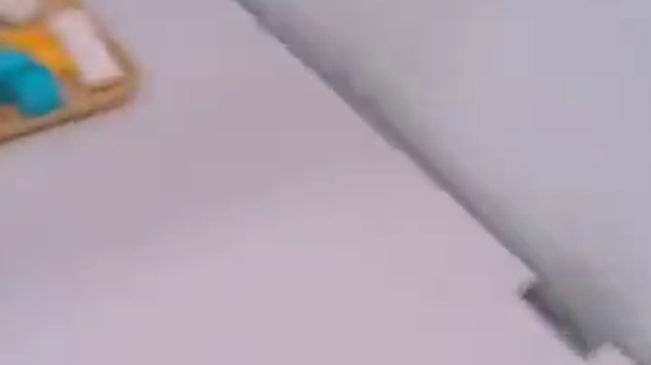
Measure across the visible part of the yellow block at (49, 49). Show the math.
Real size ~ 6.2 cm
Edges: (10, 29), (75, 63)
Size in the image = sqrt((75 - 10)**2 + (63 - 29)**2) = 73 px
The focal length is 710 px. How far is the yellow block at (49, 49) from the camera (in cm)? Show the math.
Distance = focal length * real size / size in the image = 710 * 6.2 / 73 = 60.3 cm
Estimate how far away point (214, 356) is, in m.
0.45
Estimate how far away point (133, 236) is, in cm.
50.0
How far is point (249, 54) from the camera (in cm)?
65.1
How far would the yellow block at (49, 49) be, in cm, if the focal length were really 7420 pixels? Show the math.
Distance = focal length * real size / size in the image = 7420 * 6.2 / 73 = 630.2 cm
